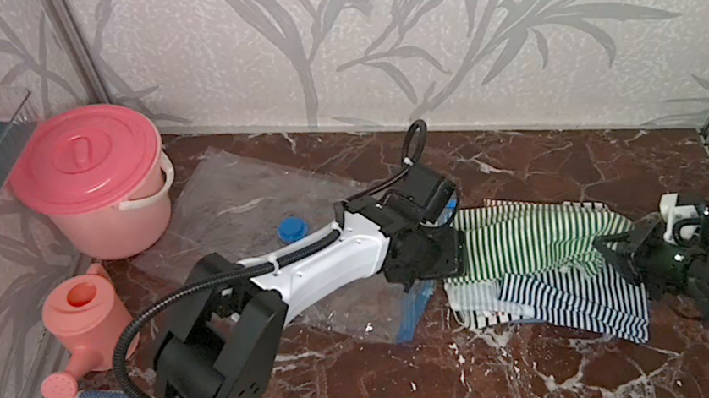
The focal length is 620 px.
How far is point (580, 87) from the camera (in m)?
1.208
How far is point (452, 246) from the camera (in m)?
0.846
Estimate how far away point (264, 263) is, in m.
0.555
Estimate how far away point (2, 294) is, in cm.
91.6
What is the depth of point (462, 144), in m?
1.214
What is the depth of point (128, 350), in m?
0.490
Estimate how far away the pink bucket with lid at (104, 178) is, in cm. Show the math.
True size ~ 22.5 cm
Endpoints: (57, 234), (151, 123)
Apparent size = sqrt((151 - 57)**2 + (234 - 123)**2) = 145 px
Depth = focal length * true size / apparent size = 620 * 22.5 / 145 = 96.2 cm
